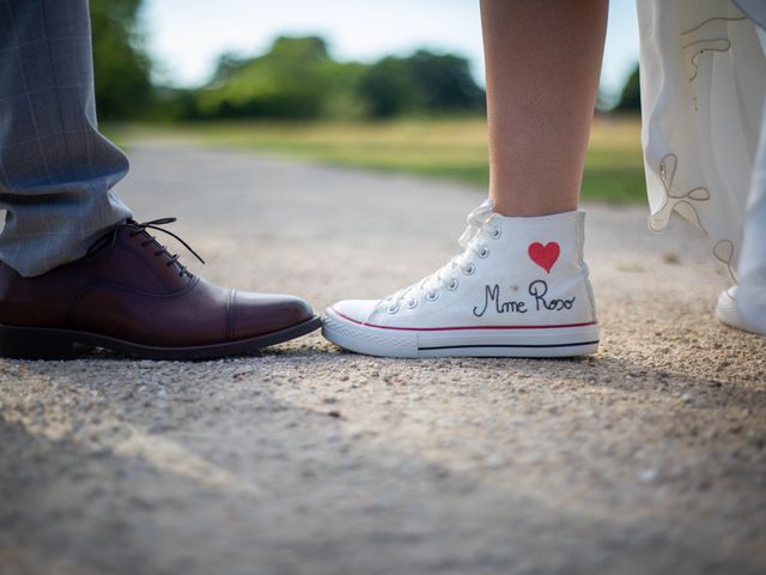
The sneaker rubber sole seen at column 461, row 339 sits 41.1 in from the camera.
Of the spot at pixel column 430, row 326 and the spot at pixel column 764, row 284, the one farther from the camera is the spot at pixel column 430, row 326.
Seen from the camera, the white high-top sneaker seen at column 486, row 296 lies at a depth of 40.8 in.
The depth of the leather shoe toe cap is 41.0 in.
The depth of the spot at pixel column 16, row 217 is 39.4 in.
The spot at pixel column 541, row 54 lies at roughly 39.0 in from the camera.
